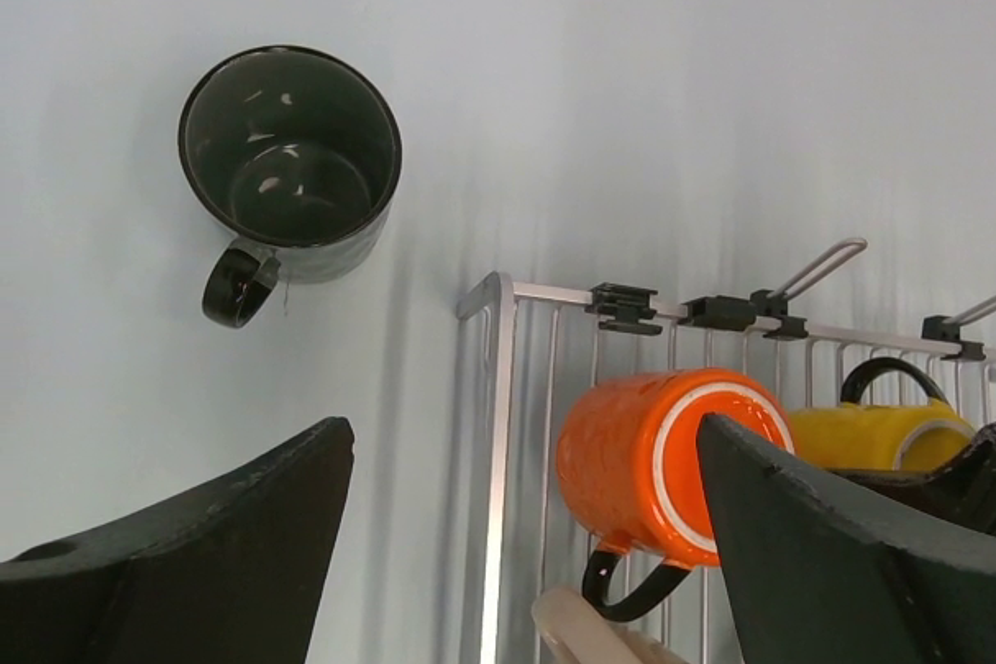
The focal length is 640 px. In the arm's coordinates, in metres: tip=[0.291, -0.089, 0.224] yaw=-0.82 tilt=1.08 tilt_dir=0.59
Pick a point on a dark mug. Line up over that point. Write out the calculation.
Dark mug: pixel (287, 143)
Going straight down, the gripper lands at: (415, 450)
Offset right in the image ≈ -0.073 m
Offset up in the image ≈ 0.162 m
Image right, in the arm's axes = (cos(yaw), sin(yaw)) = (cos(-0.82), sin(-0.82)) = (0.682, -0.731)
Image up, in the arm's axes = (-sin(yaw), cos(yaw)) = (0.731, 0.682)
Move = offset right * image right + offset up * image up = -0.073 * (0.682, -0.731) + 0.162 * (0.731, 0.682) = (0.069, 0.164) m
New position = tip + move = (0.291, -0.089) + (0.069, 0.164) = (0.360, 0.075) m
Length of the move = sqrt(0.069^2 + 0.164^2) = 0.178 m
Lined up before moving (within 0.02 m)? 0.178 >= 0.02, so no
